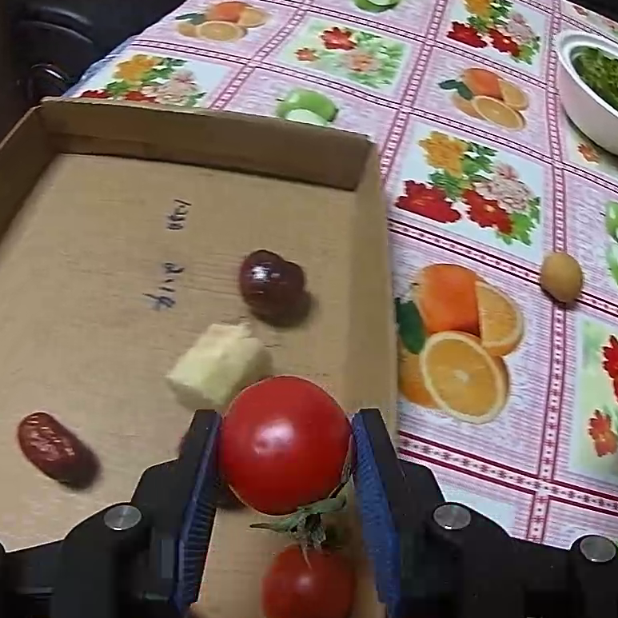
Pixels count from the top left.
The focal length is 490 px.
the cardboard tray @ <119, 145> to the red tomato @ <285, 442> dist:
235mm
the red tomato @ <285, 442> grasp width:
31mm
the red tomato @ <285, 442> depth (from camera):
104mm
